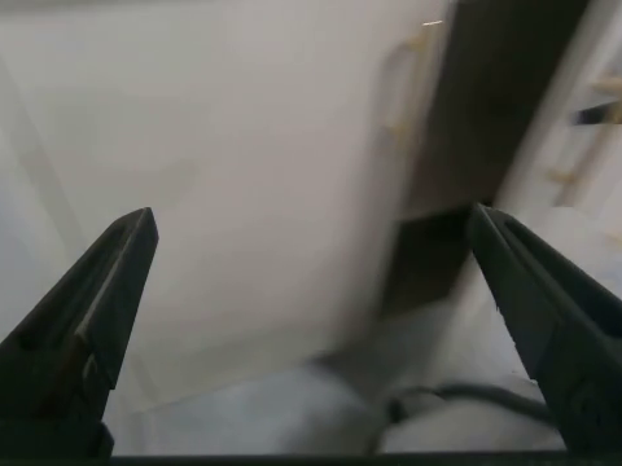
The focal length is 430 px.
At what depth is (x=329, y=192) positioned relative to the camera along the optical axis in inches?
19.24

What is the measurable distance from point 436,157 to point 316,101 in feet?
0.689

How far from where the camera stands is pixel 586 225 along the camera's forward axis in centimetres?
80.2

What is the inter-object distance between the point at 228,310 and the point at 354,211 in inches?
8.53

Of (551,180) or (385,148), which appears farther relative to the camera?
(551,180)

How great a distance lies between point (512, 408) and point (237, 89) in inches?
23.97

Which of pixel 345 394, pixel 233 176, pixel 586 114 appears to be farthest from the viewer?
pixel 345 394

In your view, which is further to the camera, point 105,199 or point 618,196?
point 618,196

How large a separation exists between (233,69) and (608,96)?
50.8cm

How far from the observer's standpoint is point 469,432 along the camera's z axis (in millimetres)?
635

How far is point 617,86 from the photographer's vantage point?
1.851ft

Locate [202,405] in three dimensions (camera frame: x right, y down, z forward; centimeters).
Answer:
(-20.7, 33.2, 78.2)

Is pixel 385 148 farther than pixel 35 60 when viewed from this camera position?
Yes

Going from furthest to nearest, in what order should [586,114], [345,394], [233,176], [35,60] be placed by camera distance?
1. [345,394]
2. [586,114]
3. [233,176]
4. [35,60]

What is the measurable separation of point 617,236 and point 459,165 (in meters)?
0.552

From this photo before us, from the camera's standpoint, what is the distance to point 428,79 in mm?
429

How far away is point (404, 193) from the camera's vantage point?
557 millimetres

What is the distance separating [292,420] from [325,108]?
62.8 cm

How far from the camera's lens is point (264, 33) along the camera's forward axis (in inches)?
13.05

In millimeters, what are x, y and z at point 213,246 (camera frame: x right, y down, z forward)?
(-111, 15, 469)

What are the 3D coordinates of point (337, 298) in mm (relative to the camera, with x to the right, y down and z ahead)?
(42, 104, 667)

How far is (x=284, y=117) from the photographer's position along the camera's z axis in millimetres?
392

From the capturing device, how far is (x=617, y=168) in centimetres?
70.7
